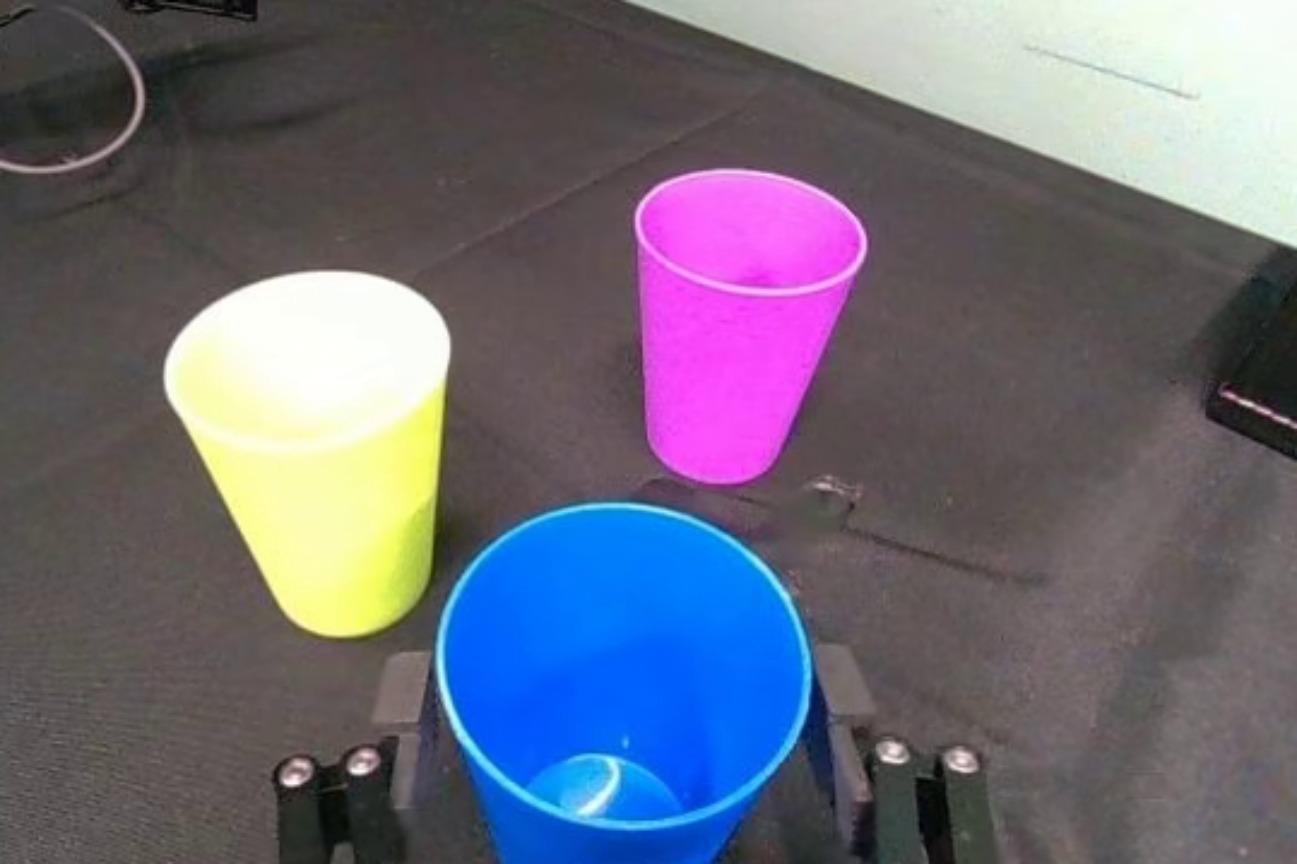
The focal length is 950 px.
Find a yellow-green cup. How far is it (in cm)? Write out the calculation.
Location: (304, 383)
Edges: (264, 282), (426, 584)
Size in the image = √((426 - 264)² + (584 - 282)²) = 343 px
Actual size ≈ 8.9 cm
Depth = focal length × actual size / size in the image = 950 × 8.9 / 343 = 24.7 cm
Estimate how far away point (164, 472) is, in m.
0.298
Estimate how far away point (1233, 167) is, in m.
0.634
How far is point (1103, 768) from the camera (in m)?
0.233
